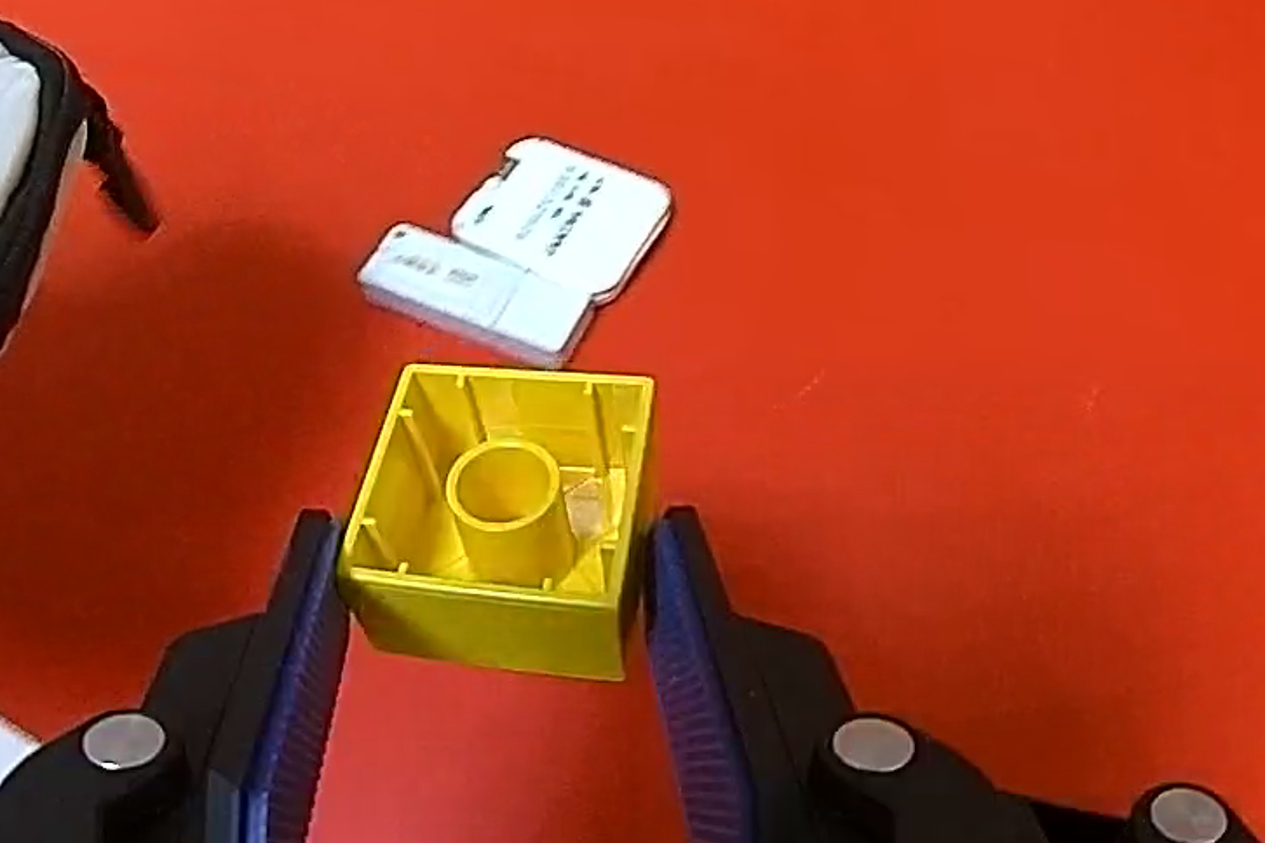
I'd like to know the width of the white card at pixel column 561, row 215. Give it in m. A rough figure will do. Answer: A gripper closing on the white card at pixel column 561, row 215 needs an opening of about 0.05 meters.
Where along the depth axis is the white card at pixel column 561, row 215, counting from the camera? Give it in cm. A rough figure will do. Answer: The white card at pixel column 561, row 215 appears at a camera distance of 27 centimeters.
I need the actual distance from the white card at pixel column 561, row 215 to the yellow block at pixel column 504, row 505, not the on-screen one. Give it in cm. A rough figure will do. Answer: The distance separating the white card at pixel column 561, row 215 and the yellow block at pixel column 504, row 505 is roughly 16 centimeters.
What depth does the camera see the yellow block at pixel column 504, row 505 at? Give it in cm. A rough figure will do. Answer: Looking through the camera, the yellow block at pixel column 504, row 505 is about 12 centimeters away.
